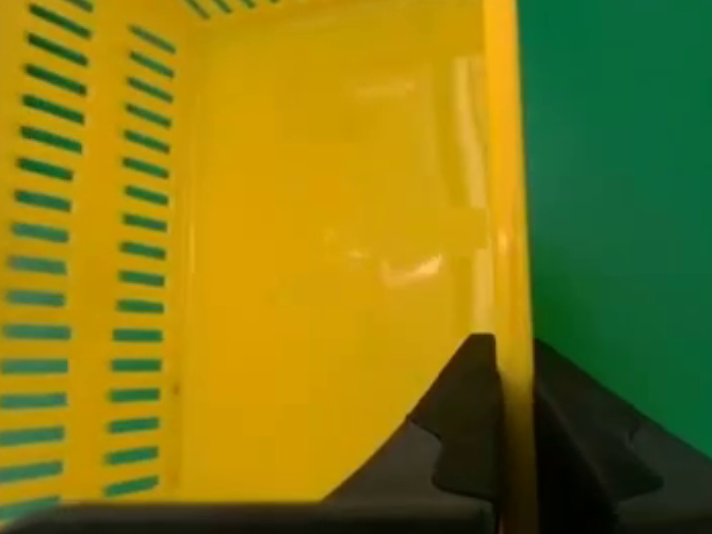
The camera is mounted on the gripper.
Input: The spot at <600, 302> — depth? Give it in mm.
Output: 252 millimeters.
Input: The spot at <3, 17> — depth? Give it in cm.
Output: 15.1 centimeters.
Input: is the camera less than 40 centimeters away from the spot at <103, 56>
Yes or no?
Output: Yes.
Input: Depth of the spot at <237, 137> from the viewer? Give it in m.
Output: 0.190 meters.
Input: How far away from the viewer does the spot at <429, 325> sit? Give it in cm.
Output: 16.1 centimeters.
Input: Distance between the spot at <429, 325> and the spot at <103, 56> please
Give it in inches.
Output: 4.2 inches.
